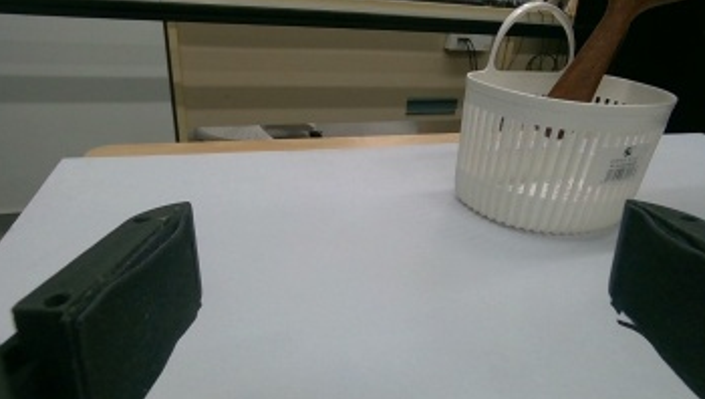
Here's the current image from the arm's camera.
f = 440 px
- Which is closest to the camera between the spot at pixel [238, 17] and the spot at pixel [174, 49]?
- The spot at pixel [238, 17] is closer to the camera.
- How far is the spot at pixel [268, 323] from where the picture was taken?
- 8.8 in, roughly.
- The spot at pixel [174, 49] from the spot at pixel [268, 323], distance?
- They're about 49.8 in apart.
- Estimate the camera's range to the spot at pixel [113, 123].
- I'd estimate 51.1 in.
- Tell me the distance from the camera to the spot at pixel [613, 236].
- About 12.9 in from the camera.
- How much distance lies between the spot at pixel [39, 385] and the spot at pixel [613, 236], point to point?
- Straight line: 14.2 in.
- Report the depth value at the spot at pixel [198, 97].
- 54.2 in or so.
